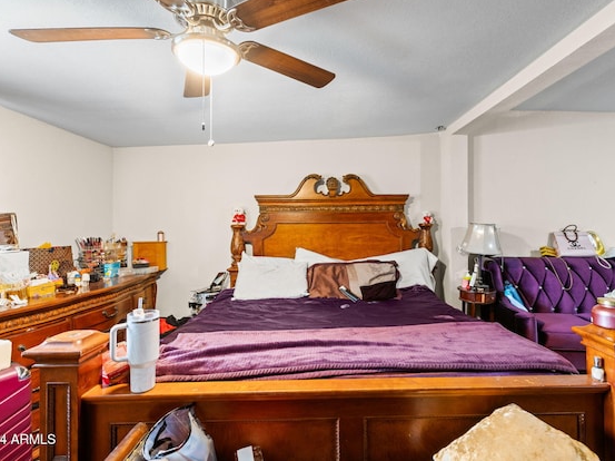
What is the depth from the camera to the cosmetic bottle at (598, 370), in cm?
119.7
